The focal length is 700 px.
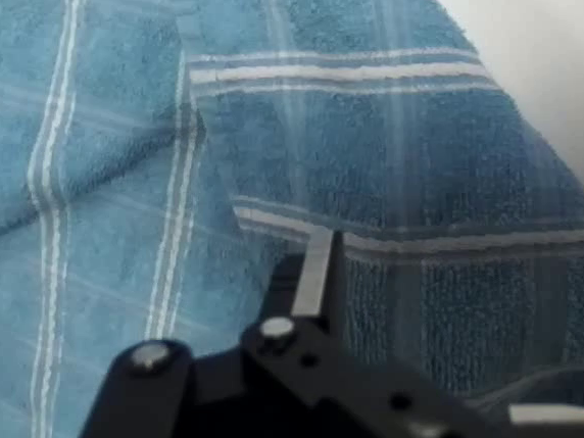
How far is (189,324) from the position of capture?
33.8cm

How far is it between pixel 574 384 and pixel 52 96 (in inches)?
9.19

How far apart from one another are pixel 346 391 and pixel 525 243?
152 mm

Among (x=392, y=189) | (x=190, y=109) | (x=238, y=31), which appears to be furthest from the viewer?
(x=190, y=109)

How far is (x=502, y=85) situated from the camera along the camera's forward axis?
0.245 metres

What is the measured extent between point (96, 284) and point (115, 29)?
12.7 cm

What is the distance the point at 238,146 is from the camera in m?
0.278

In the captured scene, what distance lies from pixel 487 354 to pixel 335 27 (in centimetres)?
12.2

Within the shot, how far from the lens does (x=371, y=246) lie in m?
0.237

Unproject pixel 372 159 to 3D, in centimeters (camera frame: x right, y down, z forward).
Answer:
(2.7, -2.0, 23.4)

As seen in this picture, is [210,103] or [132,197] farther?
[132,197]

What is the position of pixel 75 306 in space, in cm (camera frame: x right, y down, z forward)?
(-10.2, 4.1, 35.8)

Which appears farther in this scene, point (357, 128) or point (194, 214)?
point (194, 214)

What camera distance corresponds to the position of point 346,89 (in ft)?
0.774

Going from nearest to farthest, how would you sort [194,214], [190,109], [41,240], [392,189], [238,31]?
[392,189] → [238,31] → [190,109] → [194,214] → [41,240]

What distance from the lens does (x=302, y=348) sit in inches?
4.36

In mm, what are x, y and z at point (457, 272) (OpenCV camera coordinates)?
(56, 18, 231)

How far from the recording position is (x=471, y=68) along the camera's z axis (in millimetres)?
224

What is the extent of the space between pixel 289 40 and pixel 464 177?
0.258ft

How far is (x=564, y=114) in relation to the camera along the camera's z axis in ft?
0.789

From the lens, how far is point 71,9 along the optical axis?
0.288 meters

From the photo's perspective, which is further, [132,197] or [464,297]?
[132,197]

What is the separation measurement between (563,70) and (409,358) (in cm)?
11.5
